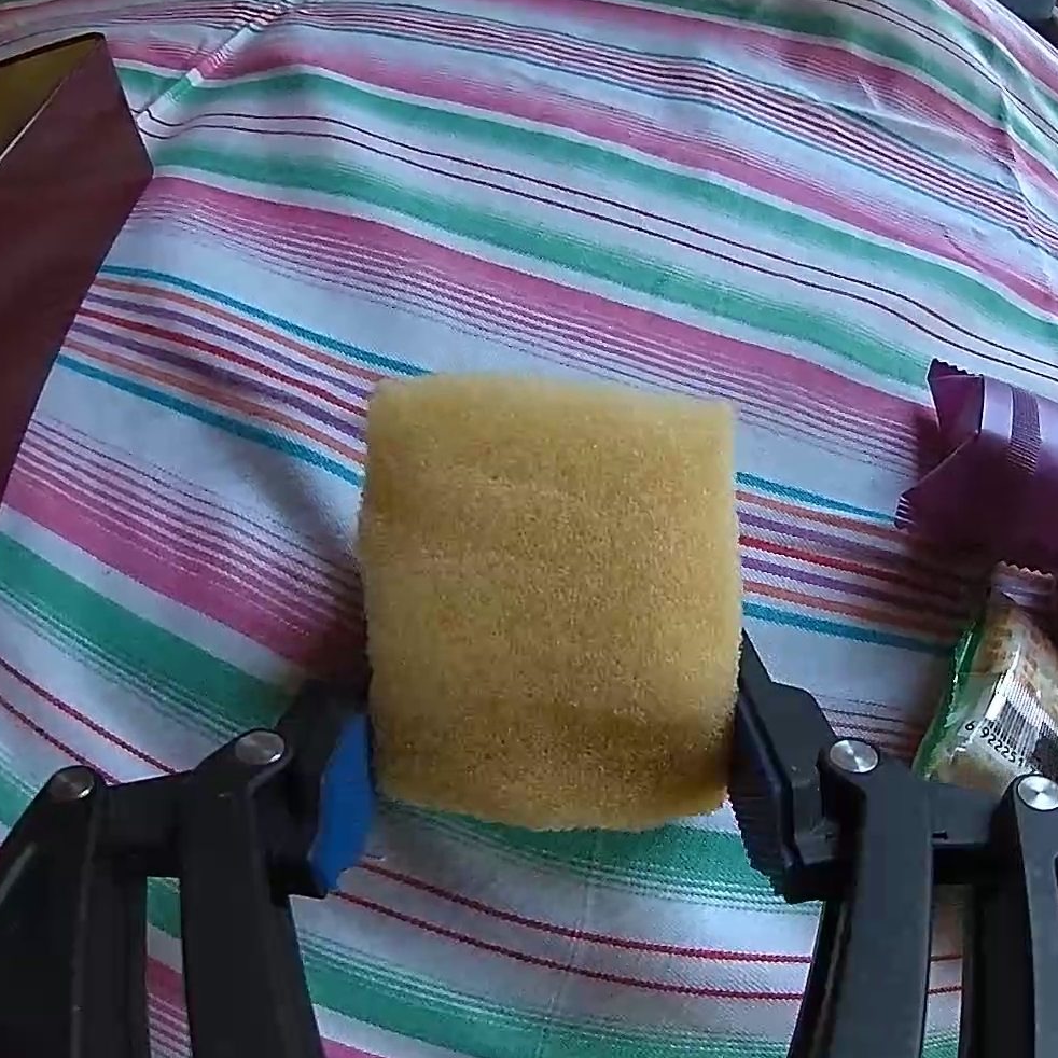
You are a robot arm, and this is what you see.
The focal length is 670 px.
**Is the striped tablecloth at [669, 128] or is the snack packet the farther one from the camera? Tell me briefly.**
The farther one is the striped tablecloth.

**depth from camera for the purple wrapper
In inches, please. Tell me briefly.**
I'd estimate 4.8 in.

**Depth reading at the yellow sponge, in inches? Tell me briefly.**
Roughly 3.5 in from the viewpoint.

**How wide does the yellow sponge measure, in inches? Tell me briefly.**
Best guess: 2.2 in.

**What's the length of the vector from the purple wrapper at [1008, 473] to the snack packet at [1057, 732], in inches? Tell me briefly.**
Straight line: 2.3 in.

